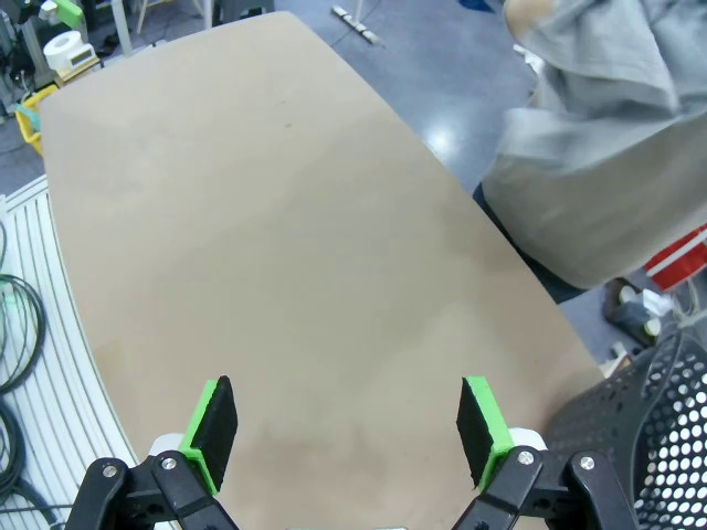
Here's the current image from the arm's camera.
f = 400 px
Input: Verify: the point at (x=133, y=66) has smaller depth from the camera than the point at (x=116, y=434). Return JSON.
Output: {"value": false}
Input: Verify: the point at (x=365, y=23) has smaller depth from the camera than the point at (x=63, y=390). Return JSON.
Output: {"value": false}
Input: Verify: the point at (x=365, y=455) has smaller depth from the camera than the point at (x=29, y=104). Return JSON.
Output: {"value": true}
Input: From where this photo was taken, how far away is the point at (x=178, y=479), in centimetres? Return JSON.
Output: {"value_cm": 8.4}
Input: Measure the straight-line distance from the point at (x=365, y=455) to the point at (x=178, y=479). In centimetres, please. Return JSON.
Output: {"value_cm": 38.1}
